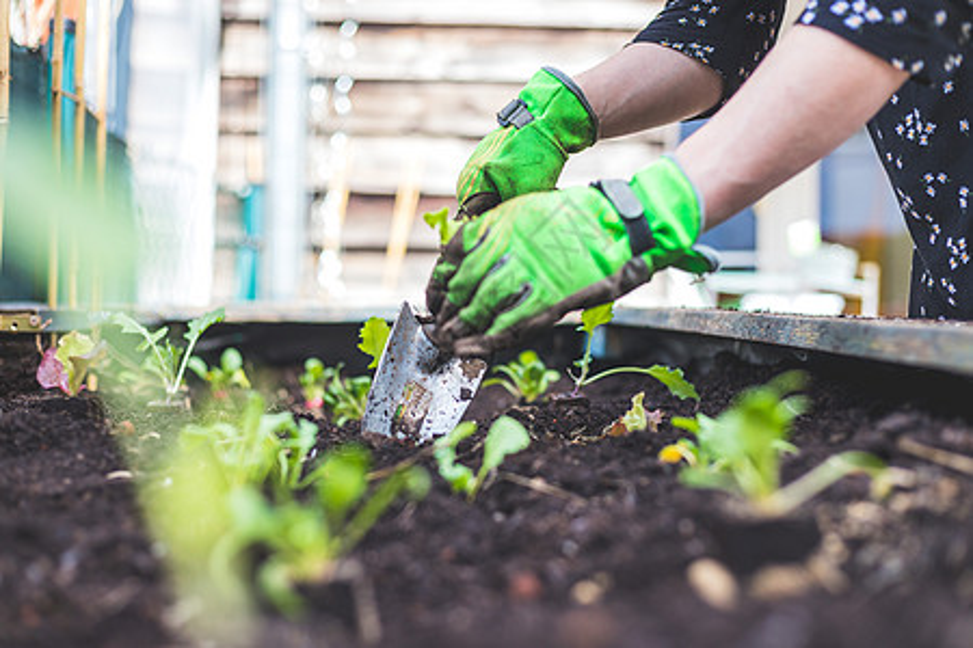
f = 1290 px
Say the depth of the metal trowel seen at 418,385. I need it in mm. The depth is 921 mm.
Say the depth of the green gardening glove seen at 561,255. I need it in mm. The depth is 798 mm.
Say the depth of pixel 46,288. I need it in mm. The depth is 1172 mm.
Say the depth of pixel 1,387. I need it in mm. The depth is 1002 mm.
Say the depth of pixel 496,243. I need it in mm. The depth is 813 mm.
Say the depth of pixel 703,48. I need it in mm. The depth is 1018 mm.
